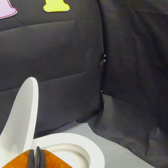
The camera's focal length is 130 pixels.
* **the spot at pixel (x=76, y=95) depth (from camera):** 1046 mm
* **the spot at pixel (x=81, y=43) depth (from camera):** 863 mm
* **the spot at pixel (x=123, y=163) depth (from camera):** 911 mm
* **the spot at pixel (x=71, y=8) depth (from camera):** 720 mm
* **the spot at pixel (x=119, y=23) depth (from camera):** 745 mm
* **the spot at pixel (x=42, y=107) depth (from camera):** 935 mm
